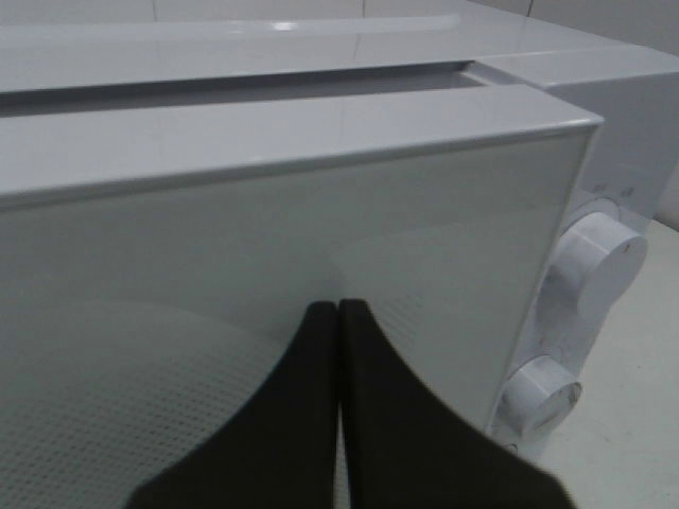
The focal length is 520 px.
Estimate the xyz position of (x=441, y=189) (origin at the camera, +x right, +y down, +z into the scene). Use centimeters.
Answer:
(2.4, -1.0, 12.0)

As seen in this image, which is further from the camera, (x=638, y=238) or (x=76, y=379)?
(x=638, y=238)

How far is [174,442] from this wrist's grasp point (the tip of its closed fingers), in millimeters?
41

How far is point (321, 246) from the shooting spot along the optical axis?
0.371ft

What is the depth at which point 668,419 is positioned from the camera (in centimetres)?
36.1

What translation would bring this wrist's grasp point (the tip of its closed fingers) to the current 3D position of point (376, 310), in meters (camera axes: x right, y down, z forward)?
(0.010, -0.012, 0.011)

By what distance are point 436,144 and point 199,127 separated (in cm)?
4.9

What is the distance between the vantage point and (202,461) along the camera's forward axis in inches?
2.48

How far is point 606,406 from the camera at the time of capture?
0.36 meters

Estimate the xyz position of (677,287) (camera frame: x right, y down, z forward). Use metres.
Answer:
(0.316, 0.053, 0.492)

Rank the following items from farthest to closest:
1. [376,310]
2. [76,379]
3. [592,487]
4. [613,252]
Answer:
1. [592,487]
2. [613,252]
3. [376,310]
4. [76,379]

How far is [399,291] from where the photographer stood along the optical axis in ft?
0.43

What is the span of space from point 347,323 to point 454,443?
0.135 ft

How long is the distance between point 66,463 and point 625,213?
19.9cm

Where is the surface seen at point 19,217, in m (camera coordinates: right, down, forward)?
(-0.050, -0.002, 0.083)

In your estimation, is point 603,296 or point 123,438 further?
point 603,296

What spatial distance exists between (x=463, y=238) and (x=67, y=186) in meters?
0.09

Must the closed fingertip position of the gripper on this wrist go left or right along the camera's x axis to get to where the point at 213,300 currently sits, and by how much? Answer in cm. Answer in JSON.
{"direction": "left", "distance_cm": 2.5}

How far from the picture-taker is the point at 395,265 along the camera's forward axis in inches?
4.98

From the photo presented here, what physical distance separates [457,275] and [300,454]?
0.281 feet

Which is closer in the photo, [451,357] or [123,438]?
[123,438]

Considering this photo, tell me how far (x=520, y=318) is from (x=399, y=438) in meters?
0.11

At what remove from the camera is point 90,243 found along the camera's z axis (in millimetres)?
90

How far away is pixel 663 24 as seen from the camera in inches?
20.84

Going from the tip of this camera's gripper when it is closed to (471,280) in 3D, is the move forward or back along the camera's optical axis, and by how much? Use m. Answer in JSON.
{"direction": "forward", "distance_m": 0.023}

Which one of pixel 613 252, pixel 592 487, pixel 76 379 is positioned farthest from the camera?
pixel 592 487

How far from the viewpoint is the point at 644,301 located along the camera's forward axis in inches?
18.58
